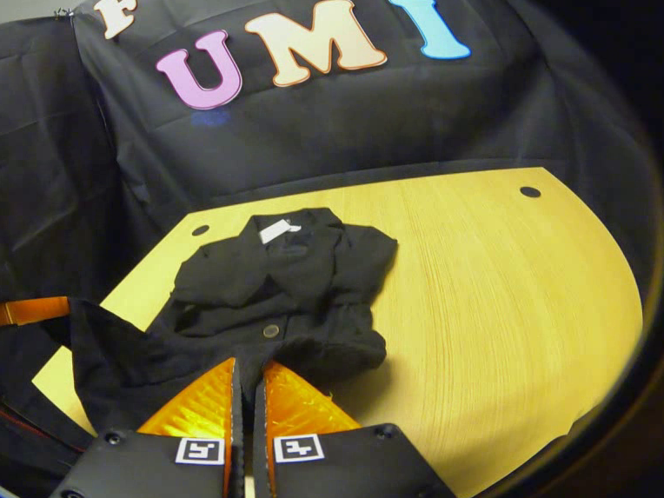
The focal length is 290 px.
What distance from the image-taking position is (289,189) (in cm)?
96.8

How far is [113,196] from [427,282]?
111.0 cm

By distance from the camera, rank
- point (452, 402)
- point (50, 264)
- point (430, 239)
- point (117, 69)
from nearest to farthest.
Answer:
point (452, 402), point (430, 239), point (50, 264), point (117, 69)

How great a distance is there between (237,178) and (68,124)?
708 mm

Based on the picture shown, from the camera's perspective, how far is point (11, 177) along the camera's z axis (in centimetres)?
40.6

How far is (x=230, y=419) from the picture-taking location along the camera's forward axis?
7.9 cm

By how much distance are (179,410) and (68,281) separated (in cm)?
92.9

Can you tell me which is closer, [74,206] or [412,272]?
[412,272]

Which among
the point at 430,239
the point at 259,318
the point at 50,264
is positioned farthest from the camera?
the point at 50,264

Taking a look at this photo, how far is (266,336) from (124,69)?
45.44 inches

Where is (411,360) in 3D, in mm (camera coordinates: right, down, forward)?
(91, 125, 273)

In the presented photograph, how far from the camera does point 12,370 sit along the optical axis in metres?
0.303

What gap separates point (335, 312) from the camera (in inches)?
13.78

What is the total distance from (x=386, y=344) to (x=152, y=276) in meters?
0.530

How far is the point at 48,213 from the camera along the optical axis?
55.4 centimetres

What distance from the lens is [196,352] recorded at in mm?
300

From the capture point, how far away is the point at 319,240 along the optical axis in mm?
519

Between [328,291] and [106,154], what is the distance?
1.085m

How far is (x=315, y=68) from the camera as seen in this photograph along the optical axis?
0.691 meters

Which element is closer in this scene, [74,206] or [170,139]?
[74,206]

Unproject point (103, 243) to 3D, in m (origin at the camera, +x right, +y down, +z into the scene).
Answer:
(-0.805, -0.034, 0.791)

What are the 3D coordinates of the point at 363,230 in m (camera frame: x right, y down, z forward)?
(0.060, -0.038, 0.526)

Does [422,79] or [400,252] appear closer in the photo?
[400,252]
